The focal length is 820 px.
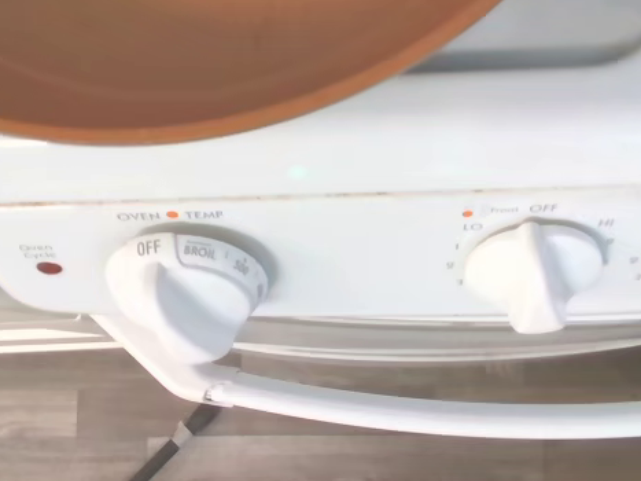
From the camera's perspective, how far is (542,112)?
25.7 centimetres

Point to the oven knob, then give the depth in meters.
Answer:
(184, 283), 0.294 meters

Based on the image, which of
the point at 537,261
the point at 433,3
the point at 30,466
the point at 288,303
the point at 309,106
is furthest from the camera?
the point at 30,466

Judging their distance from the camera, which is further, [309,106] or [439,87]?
[439,87]

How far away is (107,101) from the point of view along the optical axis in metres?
0.239

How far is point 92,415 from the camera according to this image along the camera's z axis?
3.806ft

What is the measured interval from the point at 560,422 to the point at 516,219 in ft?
0.449

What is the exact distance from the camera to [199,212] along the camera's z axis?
290 millimetres

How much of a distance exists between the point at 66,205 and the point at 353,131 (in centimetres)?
10.6

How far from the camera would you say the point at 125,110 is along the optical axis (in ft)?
0.760

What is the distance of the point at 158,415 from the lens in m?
1.158

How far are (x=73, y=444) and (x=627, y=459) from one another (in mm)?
760

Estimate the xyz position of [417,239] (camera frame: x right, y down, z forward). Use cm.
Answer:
(3.6, 0.0, 30.4)

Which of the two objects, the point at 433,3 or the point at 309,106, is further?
the point at 433,3

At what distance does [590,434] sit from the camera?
38.5cm

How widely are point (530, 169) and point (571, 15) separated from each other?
53mm

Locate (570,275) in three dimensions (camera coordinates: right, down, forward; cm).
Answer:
(9.3, 1.3, 30.7)

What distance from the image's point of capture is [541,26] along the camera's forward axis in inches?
10.71
